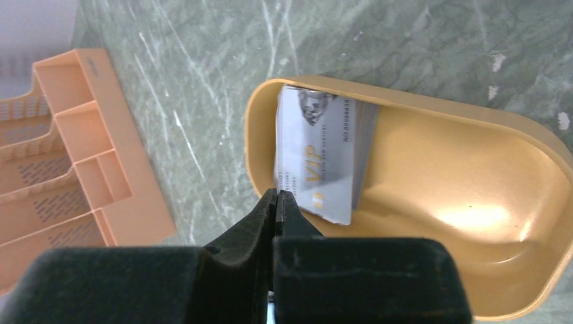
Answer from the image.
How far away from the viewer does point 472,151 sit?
approx. 15.8 cm
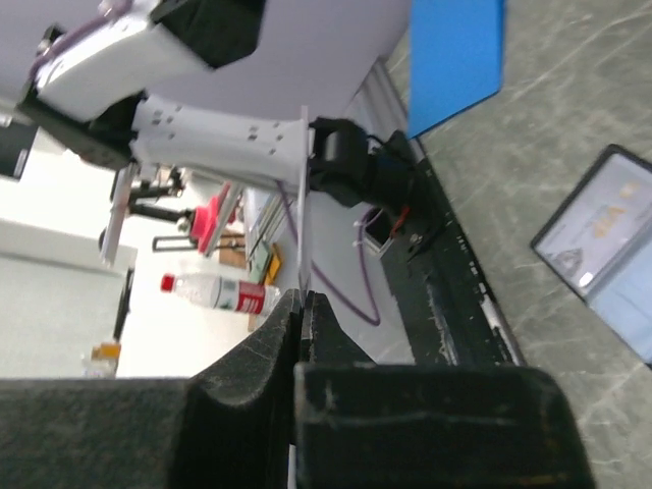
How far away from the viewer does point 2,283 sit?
approx. 291.7 cm
